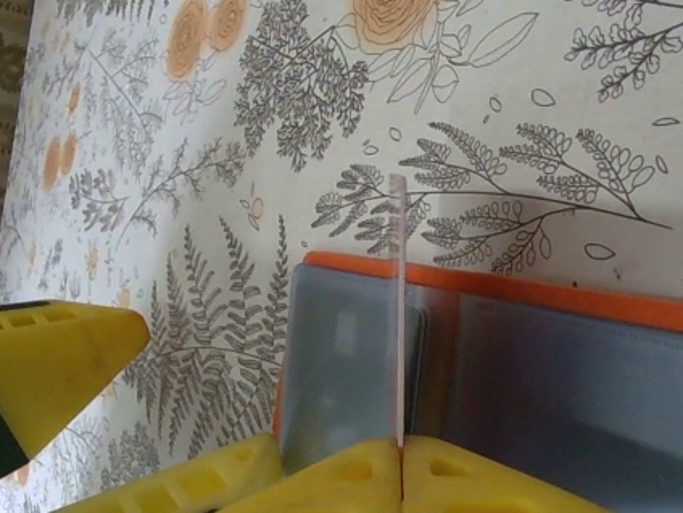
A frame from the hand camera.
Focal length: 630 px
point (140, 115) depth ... 32.9 cm
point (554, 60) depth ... 13.2 cm
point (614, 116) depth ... 12.0 cm
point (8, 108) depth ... 64.2 cm
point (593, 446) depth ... 10.6 cm
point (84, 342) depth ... 24.1 cm
